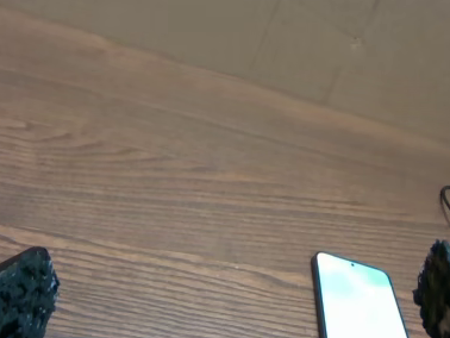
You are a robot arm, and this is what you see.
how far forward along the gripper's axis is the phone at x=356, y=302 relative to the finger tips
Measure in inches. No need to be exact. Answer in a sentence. To be level with the phone at x=356, y=302, the gripper must still advance 6 in.
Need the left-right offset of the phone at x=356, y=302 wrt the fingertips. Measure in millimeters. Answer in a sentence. The sideways correction needed to align the end effector with the phone at x=356, y=302 is 92 mm to the right.
